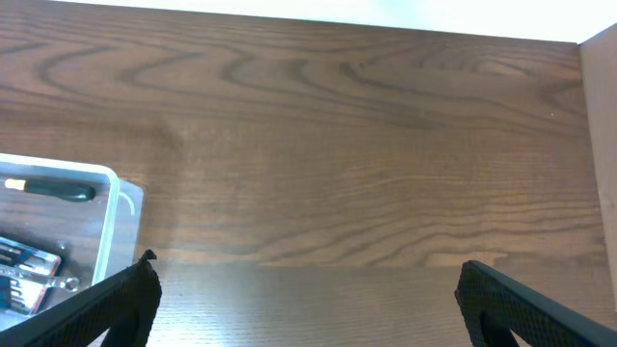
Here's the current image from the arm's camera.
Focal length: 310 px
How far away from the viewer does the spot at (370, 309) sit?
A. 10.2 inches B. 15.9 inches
B. 15.9 inches
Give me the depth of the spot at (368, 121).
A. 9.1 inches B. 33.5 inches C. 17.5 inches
C. 17.5 inches
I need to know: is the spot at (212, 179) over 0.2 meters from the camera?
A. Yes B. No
A. Yes
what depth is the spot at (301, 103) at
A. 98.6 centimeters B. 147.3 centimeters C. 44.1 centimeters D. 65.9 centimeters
C. 44.1 centimeters
